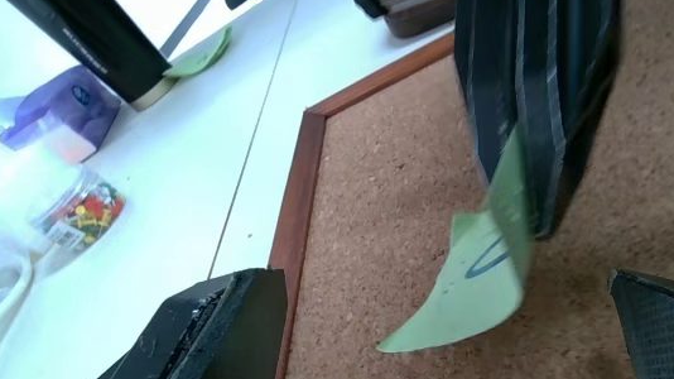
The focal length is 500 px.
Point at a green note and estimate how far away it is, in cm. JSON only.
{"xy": [196, 62], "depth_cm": 54.0}
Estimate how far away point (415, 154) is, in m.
0.20
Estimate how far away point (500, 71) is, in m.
0.10
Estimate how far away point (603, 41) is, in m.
0.09
